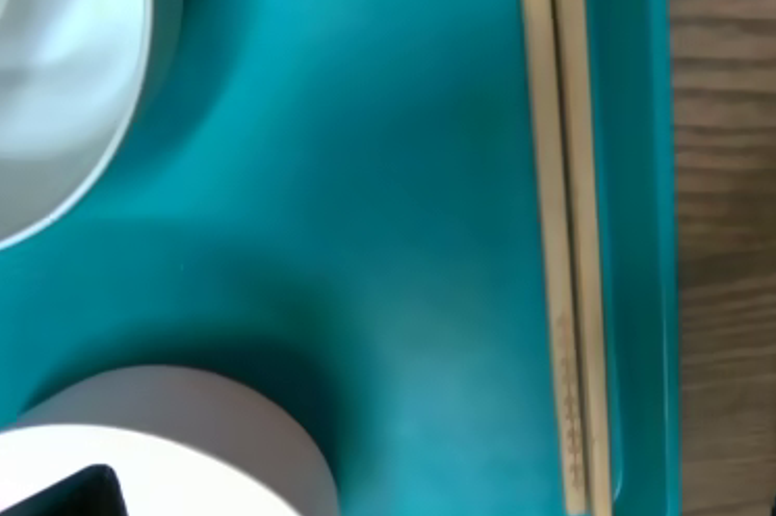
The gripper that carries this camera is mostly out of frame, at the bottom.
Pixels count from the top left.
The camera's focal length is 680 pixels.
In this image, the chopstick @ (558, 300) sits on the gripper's right.
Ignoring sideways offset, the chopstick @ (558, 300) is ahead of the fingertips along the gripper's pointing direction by 10 centimetres.
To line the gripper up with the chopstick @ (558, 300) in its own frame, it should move 3 centimetres to the right and 2 centimetres down.
